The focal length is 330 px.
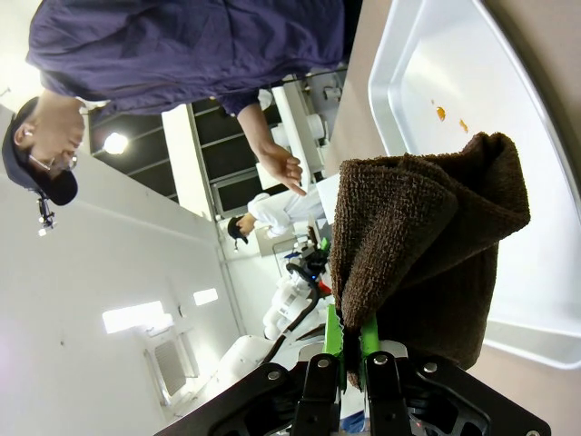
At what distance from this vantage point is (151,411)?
89.75 inches

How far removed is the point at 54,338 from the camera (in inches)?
62.52

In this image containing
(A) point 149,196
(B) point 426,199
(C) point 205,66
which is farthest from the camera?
(A) point 149,196

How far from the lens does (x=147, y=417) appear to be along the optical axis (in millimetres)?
2185

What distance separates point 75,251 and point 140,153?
4072 millimetres

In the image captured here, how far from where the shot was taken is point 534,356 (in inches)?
7.95

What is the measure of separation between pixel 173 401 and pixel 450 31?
324.7 centimetres

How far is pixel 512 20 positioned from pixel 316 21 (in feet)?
1.475

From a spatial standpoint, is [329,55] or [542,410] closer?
[542,410]

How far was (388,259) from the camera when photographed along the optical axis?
10.9 centimetres

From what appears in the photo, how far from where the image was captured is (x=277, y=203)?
9.144 ft

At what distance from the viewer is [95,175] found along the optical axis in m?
2.665

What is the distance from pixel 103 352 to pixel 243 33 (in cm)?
231.7

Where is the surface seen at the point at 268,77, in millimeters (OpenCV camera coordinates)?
(-37, -317, 651)

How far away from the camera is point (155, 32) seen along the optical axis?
0.471m

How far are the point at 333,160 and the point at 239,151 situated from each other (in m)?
5.203

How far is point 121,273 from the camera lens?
8.740ft

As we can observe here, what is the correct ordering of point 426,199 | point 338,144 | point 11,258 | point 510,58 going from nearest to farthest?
point 426,199 → point 510,58 → point 338,144 → point 11,258

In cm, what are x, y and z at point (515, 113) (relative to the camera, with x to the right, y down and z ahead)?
(17.4, -8.6, 19.9)

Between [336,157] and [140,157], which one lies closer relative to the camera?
[336,157]

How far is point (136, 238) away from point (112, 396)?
5.497 ft

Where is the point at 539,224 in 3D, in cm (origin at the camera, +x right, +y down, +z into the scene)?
(19.8, -0.2, 20.6)

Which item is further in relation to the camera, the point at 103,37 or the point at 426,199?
the point at 103,37
